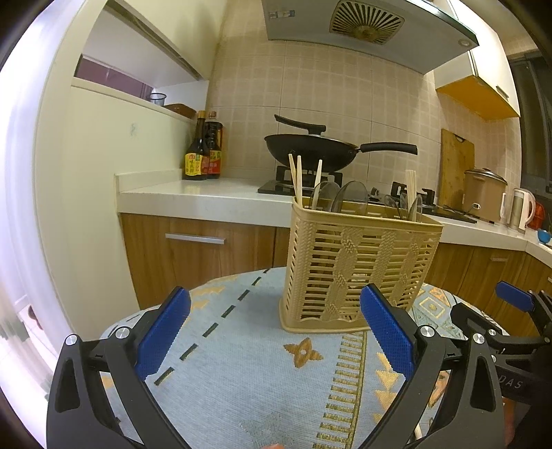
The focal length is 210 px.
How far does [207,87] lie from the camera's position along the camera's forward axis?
32.75 inches

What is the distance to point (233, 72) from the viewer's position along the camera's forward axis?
0.835m

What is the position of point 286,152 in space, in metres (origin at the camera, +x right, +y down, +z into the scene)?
(0.032, -0.228, 0.607)

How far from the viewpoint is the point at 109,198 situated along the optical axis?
0.387 metres

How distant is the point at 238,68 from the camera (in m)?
0.830

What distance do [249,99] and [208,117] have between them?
0.234 m

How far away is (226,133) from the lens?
0.929m

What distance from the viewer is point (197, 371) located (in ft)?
0.524

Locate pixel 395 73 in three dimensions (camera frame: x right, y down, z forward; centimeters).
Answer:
(64.7, -84.4, 77.8)

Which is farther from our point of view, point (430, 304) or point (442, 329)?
point (430, 304)

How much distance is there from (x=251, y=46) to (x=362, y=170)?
2.856 feet

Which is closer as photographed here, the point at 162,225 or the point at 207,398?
the point at 207,398

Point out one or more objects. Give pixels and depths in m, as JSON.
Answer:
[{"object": "beige utensil basket", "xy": [359, 266], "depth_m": 0.203}]

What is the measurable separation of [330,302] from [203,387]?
0.521ft

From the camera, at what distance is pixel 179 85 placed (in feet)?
2.709

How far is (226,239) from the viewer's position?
1.446ft

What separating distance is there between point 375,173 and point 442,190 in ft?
1.440

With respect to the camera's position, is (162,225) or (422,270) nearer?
(422,270)
